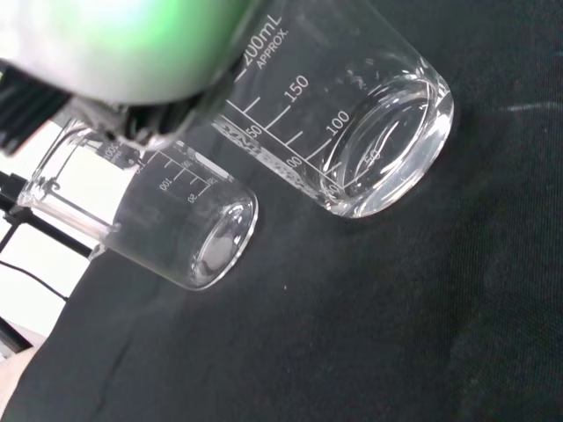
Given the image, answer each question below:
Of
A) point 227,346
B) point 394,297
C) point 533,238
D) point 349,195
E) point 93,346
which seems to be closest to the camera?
point 533,238

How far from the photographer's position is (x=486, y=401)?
117 millimetres

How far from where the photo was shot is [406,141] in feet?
0.572

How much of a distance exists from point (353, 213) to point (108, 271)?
326 mm

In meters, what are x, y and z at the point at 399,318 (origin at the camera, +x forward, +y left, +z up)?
(0.151, -0.033, -0.030)

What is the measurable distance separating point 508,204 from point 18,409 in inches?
17.16

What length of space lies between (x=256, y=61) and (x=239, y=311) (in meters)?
0.116

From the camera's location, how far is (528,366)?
0.373 ft

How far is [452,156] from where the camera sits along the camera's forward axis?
17.3 centimetres

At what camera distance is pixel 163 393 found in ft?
0.810

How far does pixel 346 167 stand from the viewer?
0.577 ft

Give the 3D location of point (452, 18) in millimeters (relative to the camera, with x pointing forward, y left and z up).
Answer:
(222, -69, 79)

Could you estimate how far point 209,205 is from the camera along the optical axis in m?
0.273

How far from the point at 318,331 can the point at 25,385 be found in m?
0.386

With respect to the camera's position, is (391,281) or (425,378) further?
(391,281)

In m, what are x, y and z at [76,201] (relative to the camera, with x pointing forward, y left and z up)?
(0.239, 0.091, 0.005)

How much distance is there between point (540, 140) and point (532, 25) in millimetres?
53

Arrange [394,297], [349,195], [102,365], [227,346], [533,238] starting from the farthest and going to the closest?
[102,365] → [227,346] → [349,195] → [394,297] → [533,238]

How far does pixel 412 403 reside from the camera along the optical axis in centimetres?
13.2

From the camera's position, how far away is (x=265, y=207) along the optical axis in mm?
270

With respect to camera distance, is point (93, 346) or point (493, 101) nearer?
point (493, 101)
